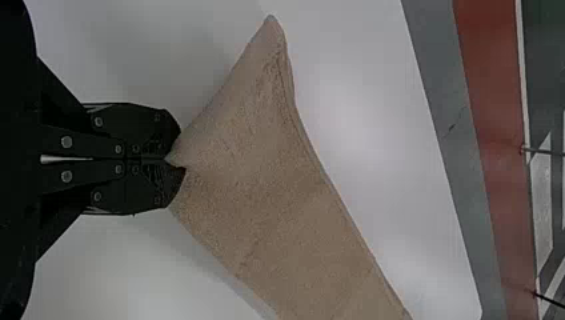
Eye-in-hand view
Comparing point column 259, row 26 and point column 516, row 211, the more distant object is point column 516, row 211.
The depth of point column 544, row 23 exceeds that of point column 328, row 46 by 228 cm.
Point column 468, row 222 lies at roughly 253 cm from the camera.
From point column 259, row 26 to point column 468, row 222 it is 287 cm.
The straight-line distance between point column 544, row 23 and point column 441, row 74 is 169 cm.
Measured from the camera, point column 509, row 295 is 358 cm away.
